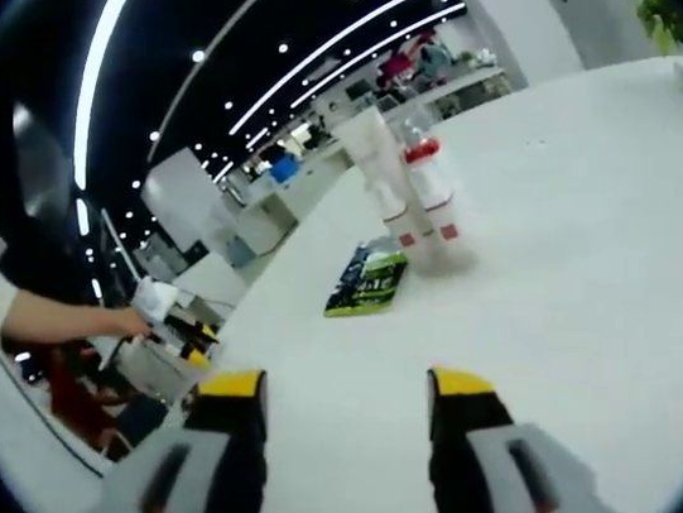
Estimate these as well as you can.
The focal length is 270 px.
* **the surface at [129, 240] distance from lens:** 4.10 m
* **proximity winner the surface at [349, 214] vs the surface at [273, 190]:** the surface at [349, 214]
* **proximity winner the surface at [241, 292] vs the surface at [225, 383]:** the surface at [225, 383]
* **depth of the surface at [447, 99]:** 2.45 m
* **the surface at [544, 84] distance from viewpoint:** 0.57 m
* **the surface at [273, 190] distance from the surface at [241, 292]:** 1.50 m
